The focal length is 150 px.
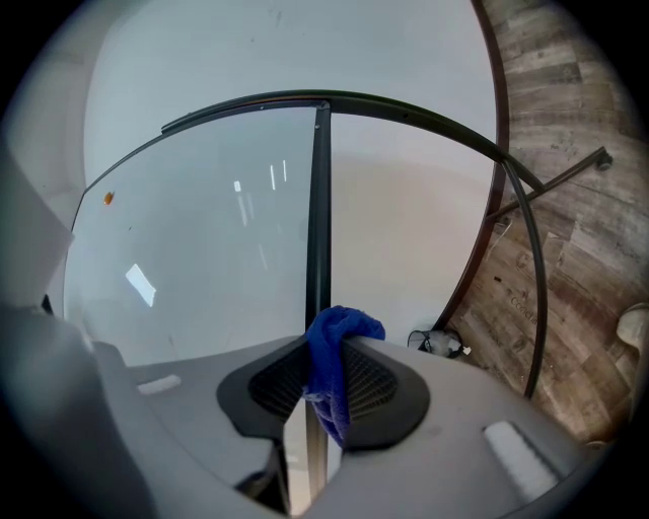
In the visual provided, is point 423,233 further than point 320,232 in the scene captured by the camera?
Yes

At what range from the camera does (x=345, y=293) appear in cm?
63.7

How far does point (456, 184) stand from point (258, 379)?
73.1 cm

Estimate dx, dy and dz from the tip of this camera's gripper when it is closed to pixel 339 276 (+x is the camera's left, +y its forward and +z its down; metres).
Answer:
(-0.070, 0.490, 0.014)

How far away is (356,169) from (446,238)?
463 mm

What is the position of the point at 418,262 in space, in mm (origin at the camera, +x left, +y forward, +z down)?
(-394, 576, 12)

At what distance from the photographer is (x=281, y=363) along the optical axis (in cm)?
7.3

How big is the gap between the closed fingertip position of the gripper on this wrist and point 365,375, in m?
0.047

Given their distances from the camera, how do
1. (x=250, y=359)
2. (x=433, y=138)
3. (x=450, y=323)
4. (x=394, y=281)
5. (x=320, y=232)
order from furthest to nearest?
(x=450, y=323) → (x=394, y=281) → (x=433, y=138) → (x=320, y=232) → (x=250, y=359)

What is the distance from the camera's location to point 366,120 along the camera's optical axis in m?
0.355

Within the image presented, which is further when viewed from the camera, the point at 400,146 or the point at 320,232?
the point at 400,146

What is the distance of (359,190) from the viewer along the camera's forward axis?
1.488 ft

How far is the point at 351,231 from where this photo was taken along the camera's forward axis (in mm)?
516

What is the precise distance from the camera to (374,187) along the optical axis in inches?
17.68

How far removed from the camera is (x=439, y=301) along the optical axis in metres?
0.696

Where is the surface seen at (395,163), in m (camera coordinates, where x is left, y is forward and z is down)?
(-0.231, 0.413, -0.303)

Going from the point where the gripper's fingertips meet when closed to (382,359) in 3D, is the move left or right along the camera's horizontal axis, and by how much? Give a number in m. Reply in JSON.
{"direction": "right", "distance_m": 0.037}

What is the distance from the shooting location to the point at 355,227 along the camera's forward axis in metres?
0.510

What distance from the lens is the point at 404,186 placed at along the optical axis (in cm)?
44.5

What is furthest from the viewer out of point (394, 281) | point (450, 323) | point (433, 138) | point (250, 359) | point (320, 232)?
point (450, 323)

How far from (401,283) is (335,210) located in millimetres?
424

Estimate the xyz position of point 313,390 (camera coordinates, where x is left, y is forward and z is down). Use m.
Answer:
(0.007, 0.095, 0.100)

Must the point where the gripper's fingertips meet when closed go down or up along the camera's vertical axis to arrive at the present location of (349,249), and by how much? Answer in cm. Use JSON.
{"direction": "up", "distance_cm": 8.7}

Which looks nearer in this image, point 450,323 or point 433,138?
point 433,138

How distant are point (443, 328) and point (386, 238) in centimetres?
78.2

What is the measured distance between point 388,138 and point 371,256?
40.8 centimetres

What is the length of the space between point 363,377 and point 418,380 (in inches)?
1.51
